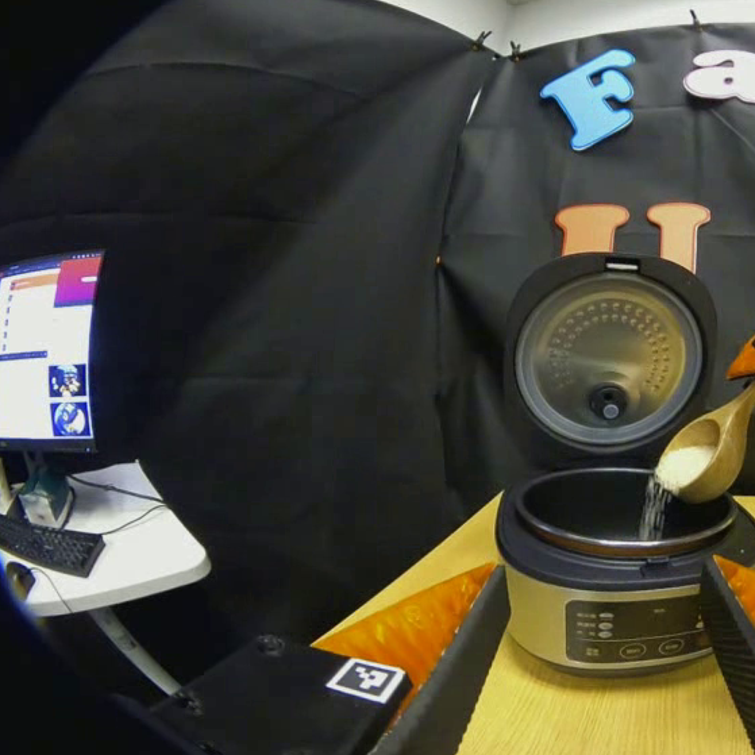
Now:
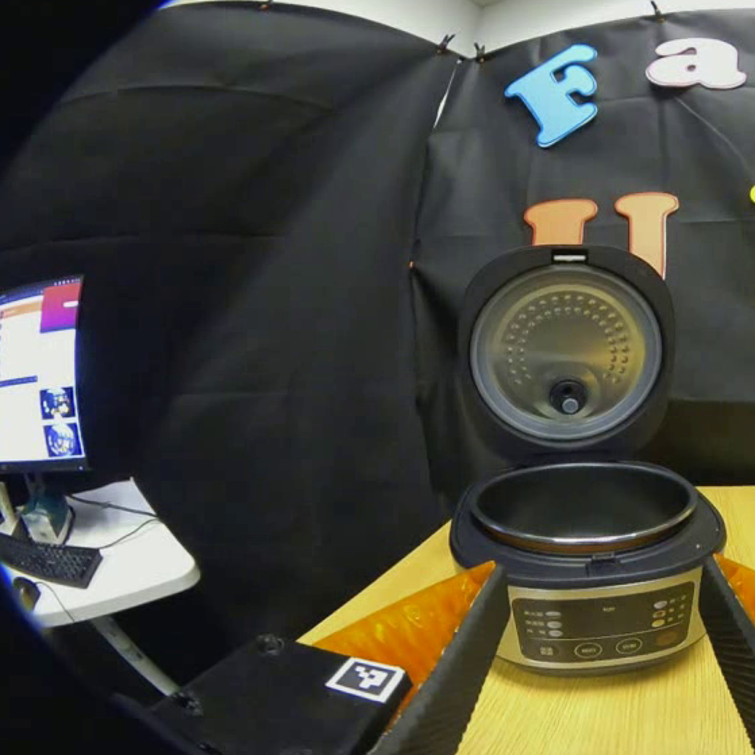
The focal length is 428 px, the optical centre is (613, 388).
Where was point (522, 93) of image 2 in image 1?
[557, 95]
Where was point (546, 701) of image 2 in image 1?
[581, 701]
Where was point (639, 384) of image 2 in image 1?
[677, 393]
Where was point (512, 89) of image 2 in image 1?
[547, 90]
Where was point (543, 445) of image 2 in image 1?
[581, 448]
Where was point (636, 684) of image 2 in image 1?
[668, 684]
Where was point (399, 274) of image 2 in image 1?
[425, 269]
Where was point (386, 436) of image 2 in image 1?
[403, 431]
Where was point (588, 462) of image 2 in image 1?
[627, 467]
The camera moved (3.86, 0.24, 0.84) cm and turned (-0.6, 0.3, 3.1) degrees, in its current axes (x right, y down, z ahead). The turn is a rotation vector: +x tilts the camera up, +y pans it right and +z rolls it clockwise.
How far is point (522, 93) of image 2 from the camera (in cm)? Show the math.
Same point in image 1: (557, 95)
Lens distortion: too large to triangulate
Depth by eye: about 79.2 cm
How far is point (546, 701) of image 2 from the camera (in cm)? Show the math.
Same point in image 1: (581, 701)
Lens distortion: too large to triangulate
Depth by eye: about 23.4 cm
